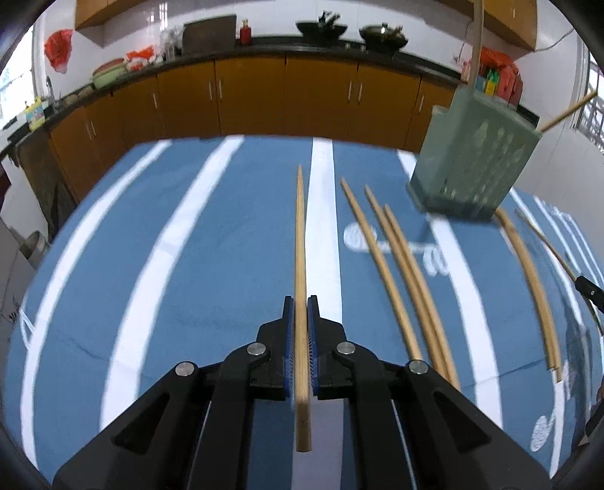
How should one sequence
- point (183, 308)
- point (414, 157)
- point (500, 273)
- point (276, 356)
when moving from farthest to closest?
1. point (414, 157)
2. point (500, 273)
3. point (183, 308)
4. point (276, 356)

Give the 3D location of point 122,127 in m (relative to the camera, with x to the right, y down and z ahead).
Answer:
(-1.193, -0.785, 1.059)

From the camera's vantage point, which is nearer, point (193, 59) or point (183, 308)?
point (183, 308)

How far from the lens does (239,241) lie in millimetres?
188

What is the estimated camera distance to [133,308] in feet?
0.45

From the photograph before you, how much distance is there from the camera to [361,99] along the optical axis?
3.520 feet

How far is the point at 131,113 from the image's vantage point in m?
1.00

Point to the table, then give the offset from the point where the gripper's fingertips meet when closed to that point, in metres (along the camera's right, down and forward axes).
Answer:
(188, 264), offset (-0.089, -0.019, 0.039)

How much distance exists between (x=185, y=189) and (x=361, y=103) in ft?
3.99

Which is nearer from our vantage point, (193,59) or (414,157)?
(414,157)

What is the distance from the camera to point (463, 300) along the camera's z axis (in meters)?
0.16

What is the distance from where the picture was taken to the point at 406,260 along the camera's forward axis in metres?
0.18

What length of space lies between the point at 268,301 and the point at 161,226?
13.1cm

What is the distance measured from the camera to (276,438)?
0.314 feet

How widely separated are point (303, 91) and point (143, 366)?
130.1 cm

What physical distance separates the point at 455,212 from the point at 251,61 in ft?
3.96

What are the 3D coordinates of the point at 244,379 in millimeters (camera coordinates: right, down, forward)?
(-18, 42, 62)

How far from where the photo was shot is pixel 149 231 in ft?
0.62
